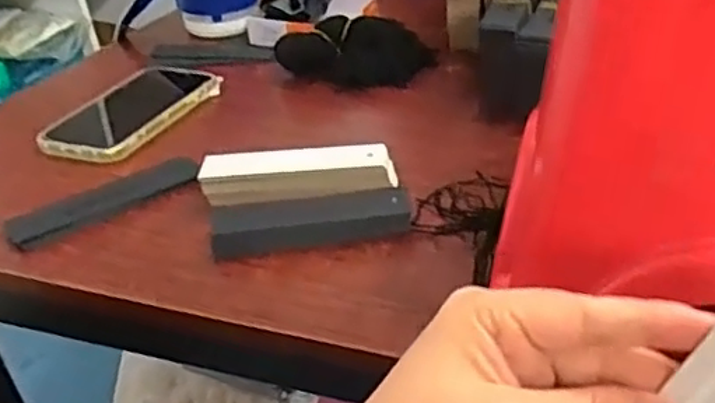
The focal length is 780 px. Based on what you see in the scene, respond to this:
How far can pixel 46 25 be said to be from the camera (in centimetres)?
187.4

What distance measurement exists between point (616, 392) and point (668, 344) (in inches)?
0.81

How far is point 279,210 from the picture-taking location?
548 millimetres

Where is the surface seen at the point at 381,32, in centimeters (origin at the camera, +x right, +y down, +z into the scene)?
(2.6, -16.4, 76.2)

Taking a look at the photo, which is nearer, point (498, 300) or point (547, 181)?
point (498, 300)

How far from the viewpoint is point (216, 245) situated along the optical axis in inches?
20.89

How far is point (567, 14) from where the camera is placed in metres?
0.368

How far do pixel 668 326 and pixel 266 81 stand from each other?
624 millimetres

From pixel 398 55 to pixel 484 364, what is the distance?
573 millimetres

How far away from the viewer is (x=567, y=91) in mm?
375

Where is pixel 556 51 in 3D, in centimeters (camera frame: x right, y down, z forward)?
(10.0, -7.5, 37.9)

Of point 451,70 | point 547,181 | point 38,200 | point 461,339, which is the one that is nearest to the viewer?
point 461,339

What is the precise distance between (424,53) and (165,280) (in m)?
0.382

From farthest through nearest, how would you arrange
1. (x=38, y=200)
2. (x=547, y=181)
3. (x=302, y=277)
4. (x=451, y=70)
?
(x=451, y=70) → (x=38, y=200) → (x=302, y=277) → (x=547, y=181)

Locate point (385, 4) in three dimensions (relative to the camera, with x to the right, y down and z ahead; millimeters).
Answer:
(41, -264, 1050)

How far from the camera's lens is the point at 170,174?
1.932ft

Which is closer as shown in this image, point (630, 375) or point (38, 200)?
point (630, 375)

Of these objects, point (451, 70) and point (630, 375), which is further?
point (451, 70)

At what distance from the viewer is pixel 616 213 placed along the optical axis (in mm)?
366

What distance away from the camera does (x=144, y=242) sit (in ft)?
1.767

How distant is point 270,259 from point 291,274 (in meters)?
0.025

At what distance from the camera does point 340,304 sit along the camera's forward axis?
1.524 ft

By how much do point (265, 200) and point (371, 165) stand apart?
3.04 inches
